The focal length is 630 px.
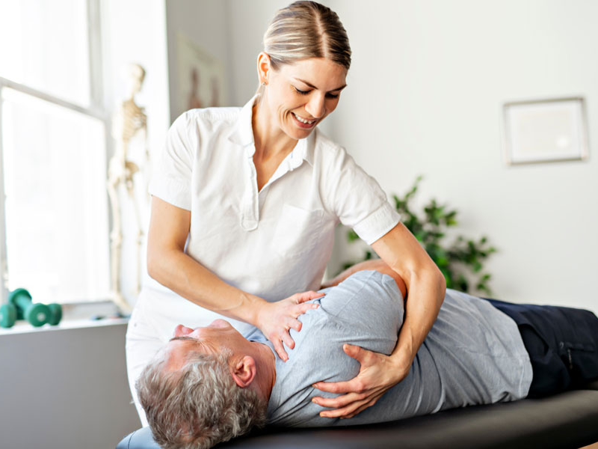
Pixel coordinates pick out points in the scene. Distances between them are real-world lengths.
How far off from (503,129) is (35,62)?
2908 mm

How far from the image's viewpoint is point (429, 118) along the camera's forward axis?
14.3 feet

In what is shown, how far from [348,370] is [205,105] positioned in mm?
2673

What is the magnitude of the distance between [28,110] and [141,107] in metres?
0.51

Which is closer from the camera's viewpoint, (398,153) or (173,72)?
(173,72)

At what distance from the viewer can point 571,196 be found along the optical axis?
13.5 ft

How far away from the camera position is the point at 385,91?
4.45 metres

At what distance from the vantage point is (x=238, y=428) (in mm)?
1136

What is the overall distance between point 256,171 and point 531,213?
3.13m

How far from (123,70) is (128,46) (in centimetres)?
59

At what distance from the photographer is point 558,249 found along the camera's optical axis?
4.13m

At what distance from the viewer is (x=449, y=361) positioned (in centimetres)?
147

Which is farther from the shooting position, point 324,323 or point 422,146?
point 422,146

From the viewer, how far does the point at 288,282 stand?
1.60 metres

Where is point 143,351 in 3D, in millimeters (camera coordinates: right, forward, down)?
(-402, 1645, 329)

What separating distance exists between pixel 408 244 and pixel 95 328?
4.82ft

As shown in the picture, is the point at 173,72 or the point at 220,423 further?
the point at 173,72

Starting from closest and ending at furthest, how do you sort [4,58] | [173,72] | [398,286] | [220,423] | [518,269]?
[220,423], [398,286], [4,58], [173,72], [518,269]

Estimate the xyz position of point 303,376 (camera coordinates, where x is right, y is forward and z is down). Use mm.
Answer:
(10, 1231, 297)

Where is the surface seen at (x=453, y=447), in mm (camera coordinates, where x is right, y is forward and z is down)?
(280, 1142, 405)

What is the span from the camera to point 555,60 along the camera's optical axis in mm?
4197

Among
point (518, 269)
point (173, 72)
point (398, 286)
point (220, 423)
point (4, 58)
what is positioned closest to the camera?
point (220, 423)

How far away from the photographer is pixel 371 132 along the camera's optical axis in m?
4.46
